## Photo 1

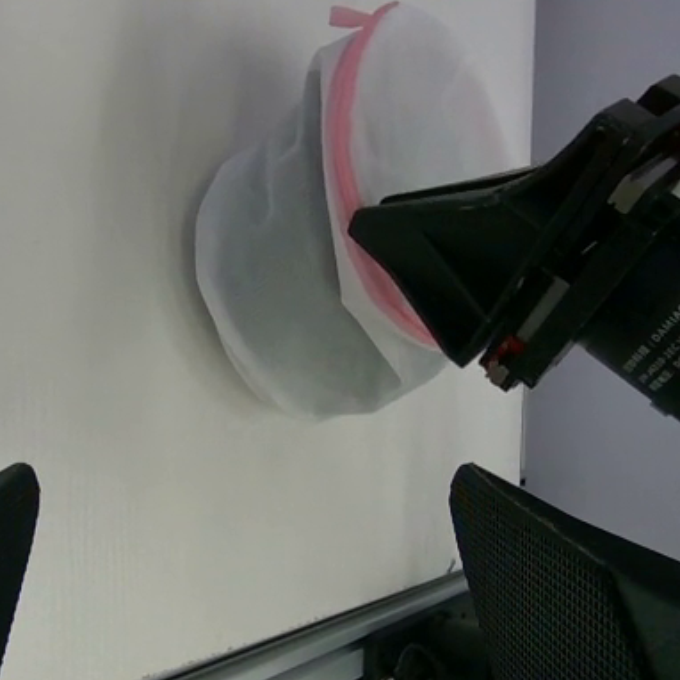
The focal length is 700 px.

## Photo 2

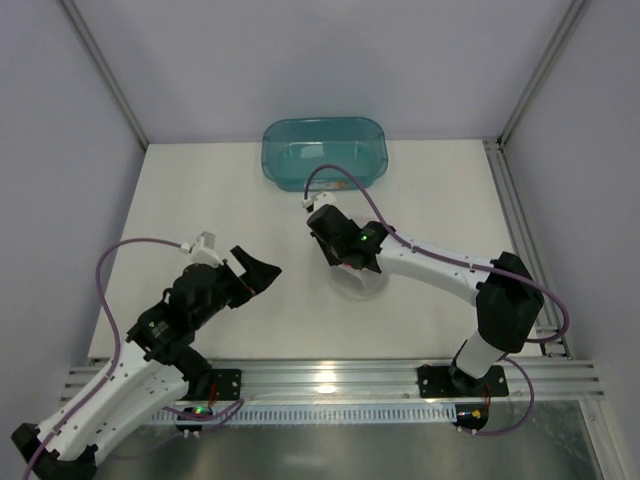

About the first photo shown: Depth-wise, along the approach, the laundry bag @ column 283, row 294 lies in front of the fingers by 17 cm.
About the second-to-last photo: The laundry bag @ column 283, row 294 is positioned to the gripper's right.
